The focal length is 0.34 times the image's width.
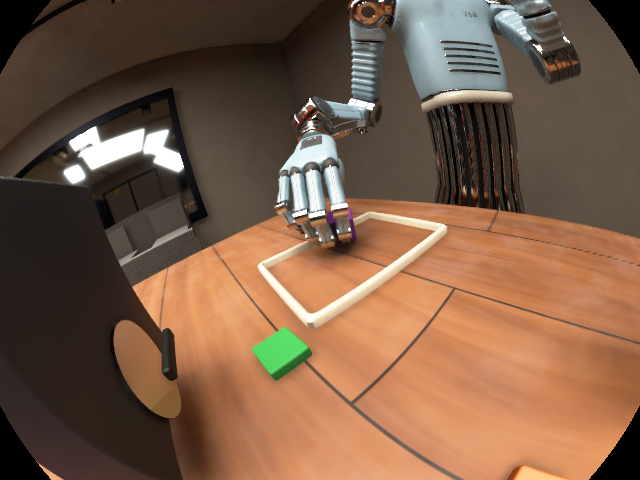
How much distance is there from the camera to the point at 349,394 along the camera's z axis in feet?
0.35

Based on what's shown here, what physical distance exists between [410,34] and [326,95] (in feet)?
8.97

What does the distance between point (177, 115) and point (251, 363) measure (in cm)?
311.1

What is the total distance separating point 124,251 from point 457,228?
9.699 feet

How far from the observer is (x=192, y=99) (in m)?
2.17

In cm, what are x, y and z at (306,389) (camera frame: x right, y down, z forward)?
(-0.9, 9.7, 11.8)

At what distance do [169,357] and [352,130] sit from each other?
40.6 centimetres

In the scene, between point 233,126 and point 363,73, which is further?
point 233,126

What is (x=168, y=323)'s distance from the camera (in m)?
0.22

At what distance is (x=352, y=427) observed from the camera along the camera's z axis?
8.7 cm

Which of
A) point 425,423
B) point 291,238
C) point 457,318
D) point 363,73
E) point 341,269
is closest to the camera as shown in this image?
point 425,423

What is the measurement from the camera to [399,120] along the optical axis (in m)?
1.97

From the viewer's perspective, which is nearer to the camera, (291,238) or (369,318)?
(369,318)

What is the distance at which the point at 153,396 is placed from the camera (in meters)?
0.06

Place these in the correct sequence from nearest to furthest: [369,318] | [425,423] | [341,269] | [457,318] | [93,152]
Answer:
[425,423] → [457,318] → [369,318] → [341,269] → [93,152]

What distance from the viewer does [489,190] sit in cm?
38.2

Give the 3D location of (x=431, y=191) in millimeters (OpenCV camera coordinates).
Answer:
(1190, -518, 2070)

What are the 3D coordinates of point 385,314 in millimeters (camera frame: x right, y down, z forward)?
(53, 61, 164)

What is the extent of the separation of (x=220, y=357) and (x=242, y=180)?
119.36 inches

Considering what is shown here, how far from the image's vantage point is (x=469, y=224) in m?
0.26

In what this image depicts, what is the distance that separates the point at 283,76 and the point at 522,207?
147.58 inches

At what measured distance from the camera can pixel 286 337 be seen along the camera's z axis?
155mm
